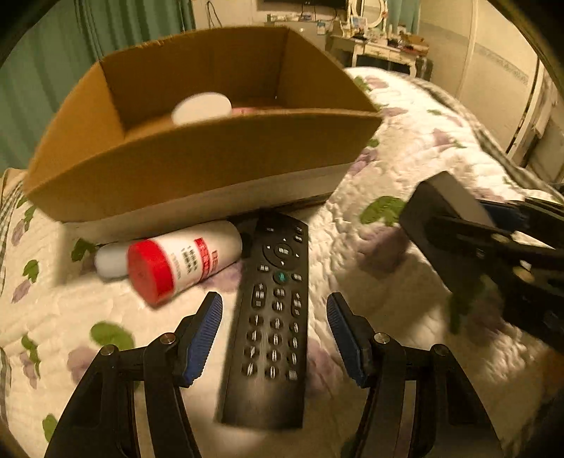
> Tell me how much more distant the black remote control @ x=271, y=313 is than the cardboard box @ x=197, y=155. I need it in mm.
27 millimetres
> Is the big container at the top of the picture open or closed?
Open
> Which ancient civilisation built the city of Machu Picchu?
Machu Picchu was built by the Inca.
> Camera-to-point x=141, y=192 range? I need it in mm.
91 millimetres
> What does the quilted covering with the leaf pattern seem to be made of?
It seems to be made of fabric.
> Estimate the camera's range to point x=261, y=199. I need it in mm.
137 millimetres
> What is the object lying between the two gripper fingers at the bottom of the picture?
It is a black remote control.
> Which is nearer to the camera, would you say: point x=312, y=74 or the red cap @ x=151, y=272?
The red cap @ x=151, y=272
